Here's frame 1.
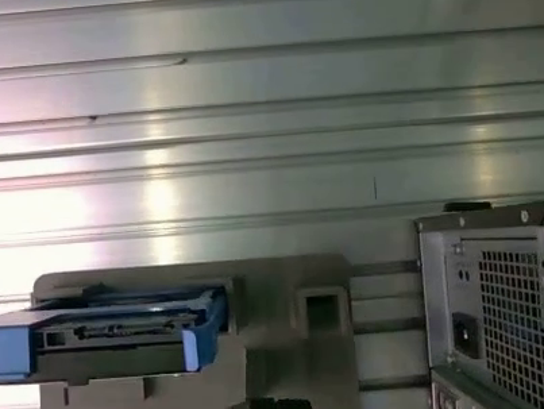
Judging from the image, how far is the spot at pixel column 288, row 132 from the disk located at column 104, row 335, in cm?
That's roughly 21 cm.
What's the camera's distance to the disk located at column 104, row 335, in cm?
The disk located at column 104, row 335 sits about 22 cm away.
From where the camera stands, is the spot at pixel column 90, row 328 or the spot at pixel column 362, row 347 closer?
The spot at pixel column 90, row 328 is closer.
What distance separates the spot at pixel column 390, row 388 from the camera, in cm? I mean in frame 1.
37 cm from the camera.
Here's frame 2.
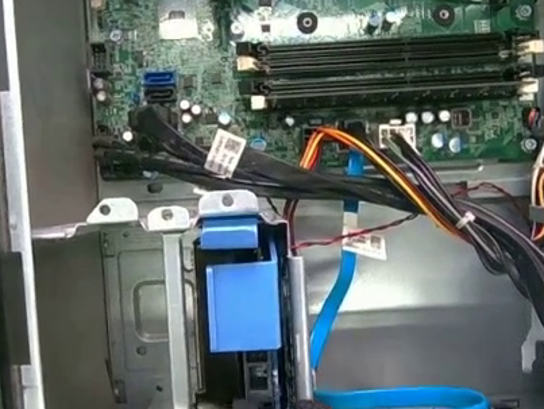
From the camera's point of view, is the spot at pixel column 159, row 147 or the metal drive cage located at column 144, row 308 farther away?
The metal drive cage located at column 144, row 308 lies farther out.
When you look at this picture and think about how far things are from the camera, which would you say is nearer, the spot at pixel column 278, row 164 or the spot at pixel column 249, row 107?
The spot at pixel column 278, row 164, it seems.
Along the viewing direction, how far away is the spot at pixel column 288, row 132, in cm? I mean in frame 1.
Approximately 38 cm.
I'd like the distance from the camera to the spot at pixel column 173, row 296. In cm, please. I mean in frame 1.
I'd estimate 32 cm.
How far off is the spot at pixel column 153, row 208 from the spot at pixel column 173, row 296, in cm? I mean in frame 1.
My estimate is 8 cm.
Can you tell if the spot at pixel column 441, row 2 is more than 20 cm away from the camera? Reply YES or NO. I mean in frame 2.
YES
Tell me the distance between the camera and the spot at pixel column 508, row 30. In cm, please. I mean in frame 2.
About 29 cm.
